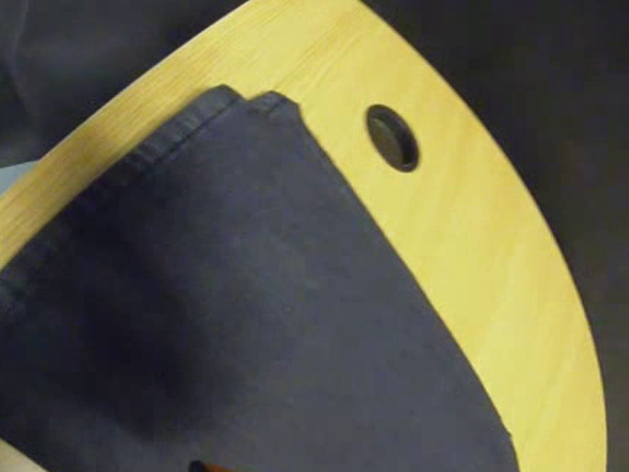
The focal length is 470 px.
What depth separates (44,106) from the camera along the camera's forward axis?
65.1 centimetres

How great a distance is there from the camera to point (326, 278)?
27.7 cm

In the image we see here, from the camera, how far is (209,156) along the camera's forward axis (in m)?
0.243

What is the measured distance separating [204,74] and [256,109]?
1.55 inches

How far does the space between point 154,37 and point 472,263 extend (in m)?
0.520

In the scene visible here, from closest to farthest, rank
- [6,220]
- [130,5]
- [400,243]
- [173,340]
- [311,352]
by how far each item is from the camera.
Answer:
[6,220], [173,340], [311,352], [400,243], [130,5]

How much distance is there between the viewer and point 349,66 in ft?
1.227

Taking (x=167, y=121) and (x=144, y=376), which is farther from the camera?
(x=167, y=121)

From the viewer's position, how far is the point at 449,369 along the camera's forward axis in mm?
347

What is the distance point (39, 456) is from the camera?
14.9 centimetres

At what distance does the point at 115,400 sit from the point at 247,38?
27.7 cm

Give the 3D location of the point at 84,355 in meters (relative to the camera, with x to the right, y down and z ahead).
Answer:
(-0.096, 0.059, 0.175)

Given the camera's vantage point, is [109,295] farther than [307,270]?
No

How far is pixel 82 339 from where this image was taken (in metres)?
0.176

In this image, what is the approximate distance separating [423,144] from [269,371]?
0.270 meters

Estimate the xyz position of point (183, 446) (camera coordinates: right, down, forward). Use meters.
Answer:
(-0.053, 0.112, 0.193)

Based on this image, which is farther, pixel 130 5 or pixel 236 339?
pixel 130 5

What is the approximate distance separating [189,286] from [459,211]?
28.4 cm

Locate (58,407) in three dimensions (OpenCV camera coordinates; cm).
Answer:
(-10.1, 8.4, 16.1)

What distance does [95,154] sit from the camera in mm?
205

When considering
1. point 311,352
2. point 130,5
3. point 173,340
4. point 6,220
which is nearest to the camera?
point 6,220

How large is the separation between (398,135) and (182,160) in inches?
8.45

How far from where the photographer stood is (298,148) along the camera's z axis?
0.955 ft
